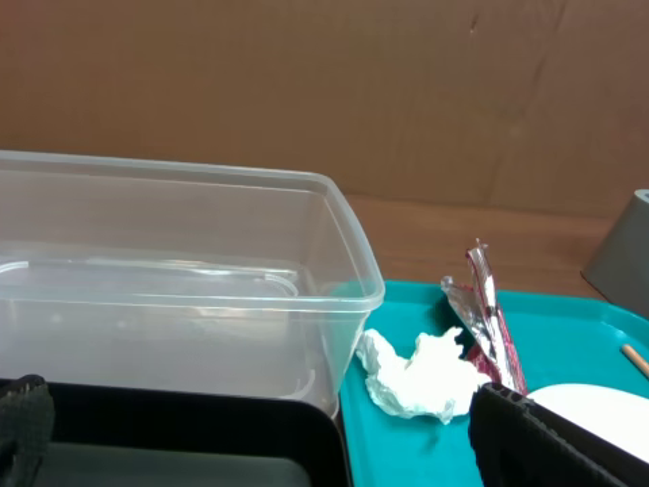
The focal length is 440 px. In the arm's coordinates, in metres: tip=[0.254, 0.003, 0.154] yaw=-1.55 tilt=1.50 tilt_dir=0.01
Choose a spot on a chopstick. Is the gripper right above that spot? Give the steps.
Chopstick: at (645, 367)
Spot straight below the gripper: below the picture
Error right in the picture ~ 0.331 m
Error up in the picture ~ 0.190 m
Picture right, in the arm's axes = (cos(yaw), sin(yaw)) = (cos(-1.55), sin(-1.55)) = (0.021, -1.000)
Picture up, in the arm's axes = (-sin(yaw), cos(yaw)) = (1.000, 0.021)
Move = error right * picture right + error up * picture up = 0.331 * (0.021, -1.000) + 0.190 * (1.000, 0.021) = (0.197, -0.327) m
New position = tip + move = (0.254, 0.003) + (0.197, -0.327) = (0.451, -0.324) m
Distance to move = sqrt(0.197**2 + (-0.327)**2) = 0.382 m
Lined up (within 0.02 m)? 0.382 >= 0.02, so no
